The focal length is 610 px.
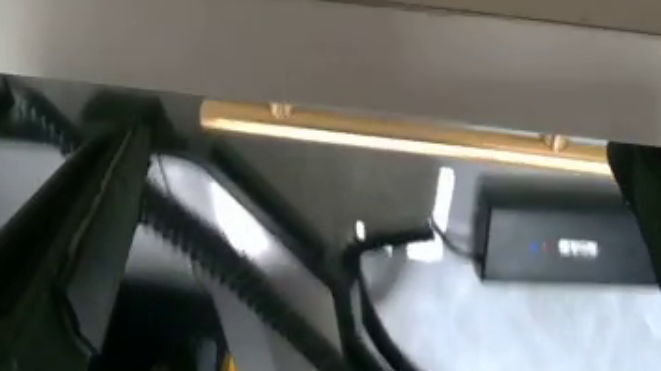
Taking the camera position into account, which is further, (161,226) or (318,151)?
(318,151)

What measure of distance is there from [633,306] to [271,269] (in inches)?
19.46

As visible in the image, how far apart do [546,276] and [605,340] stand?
139mm

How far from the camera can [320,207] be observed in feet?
2.28

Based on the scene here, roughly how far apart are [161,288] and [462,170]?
350 mm

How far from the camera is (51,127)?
0.41 metres

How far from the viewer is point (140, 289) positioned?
0.46 meters

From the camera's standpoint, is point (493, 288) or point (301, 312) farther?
point (493, 288)

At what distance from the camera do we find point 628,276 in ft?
2.21

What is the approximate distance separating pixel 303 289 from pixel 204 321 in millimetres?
79

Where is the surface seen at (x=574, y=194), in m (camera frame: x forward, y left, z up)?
(0.662, -0.265, -0.010)

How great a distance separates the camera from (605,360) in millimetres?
752

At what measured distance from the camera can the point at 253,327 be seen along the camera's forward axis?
46.0 cm

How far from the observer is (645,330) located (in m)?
0.73

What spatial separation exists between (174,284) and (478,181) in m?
0.36

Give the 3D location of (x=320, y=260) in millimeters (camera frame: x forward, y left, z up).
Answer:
(463, 8, -55)

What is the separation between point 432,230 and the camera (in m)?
0.69

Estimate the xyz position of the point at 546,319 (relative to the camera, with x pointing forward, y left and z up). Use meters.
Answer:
(0.734, -0.257, -0.160)

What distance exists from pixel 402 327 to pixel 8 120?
19.56 inches

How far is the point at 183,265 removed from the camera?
44.0 centimetres
